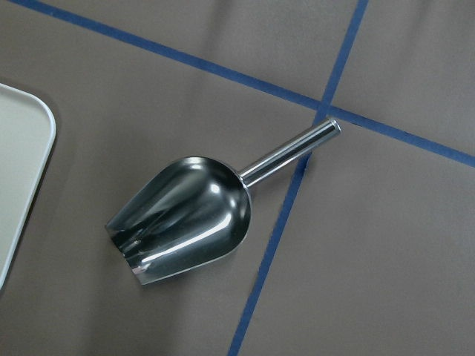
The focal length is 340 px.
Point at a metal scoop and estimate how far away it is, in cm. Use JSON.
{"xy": [187, 219], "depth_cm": 31.0}
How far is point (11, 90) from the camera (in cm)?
32.8
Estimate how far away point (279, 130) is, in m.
0.334
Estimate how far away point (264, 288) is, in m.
0.342
